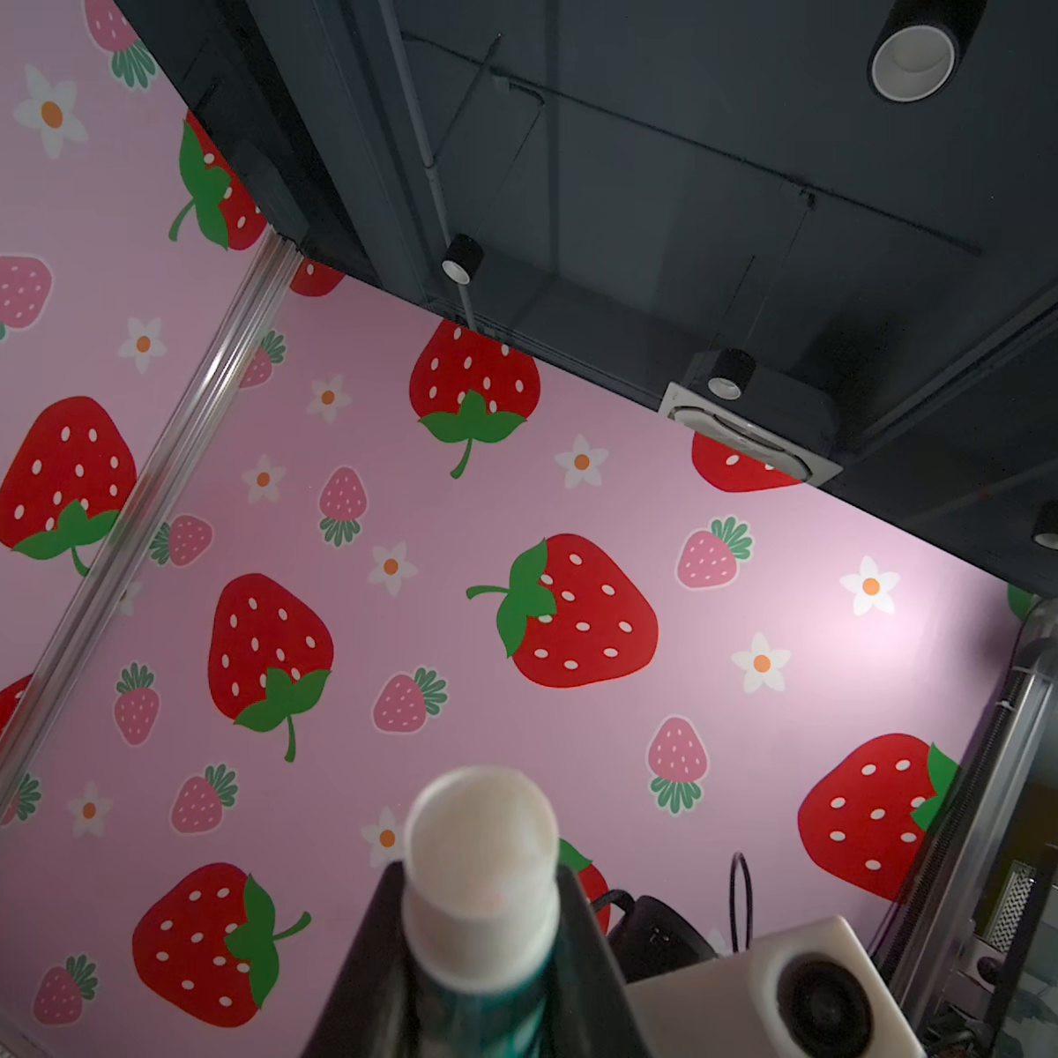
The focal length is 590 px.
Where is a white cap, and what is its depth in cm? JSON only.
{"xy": [483, 824], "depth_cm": 6.8}
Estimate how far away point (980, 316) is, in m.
2.188
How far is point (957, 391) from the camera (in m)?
2.310
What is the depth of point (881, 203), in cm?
224.4
